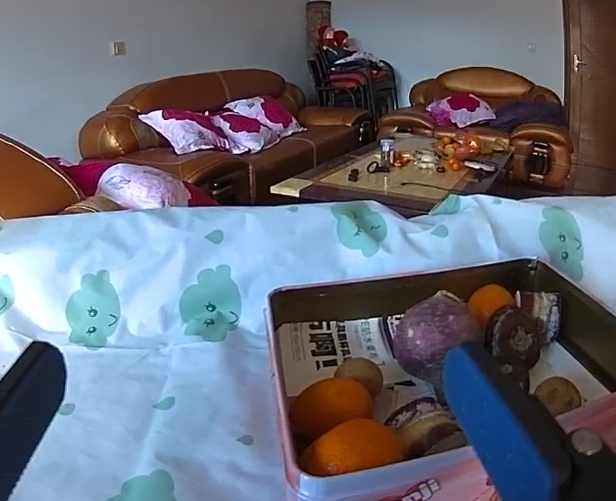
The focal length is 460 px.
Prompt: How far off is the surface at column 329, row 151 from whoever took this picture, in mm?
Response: ~3086 mm

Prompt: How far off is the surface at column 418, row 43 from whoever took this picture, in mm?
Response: ~4030 mm

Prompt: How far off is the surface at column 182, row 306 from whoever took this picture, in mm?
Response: ~319 mm

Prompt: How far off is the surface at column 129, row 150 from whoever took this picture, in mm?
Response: ~2319 mm

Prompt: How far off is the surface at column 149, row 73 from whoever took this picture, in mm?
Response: ~2797 mm

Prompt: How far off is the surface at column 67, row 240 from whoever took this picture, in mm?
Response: ~332 mm

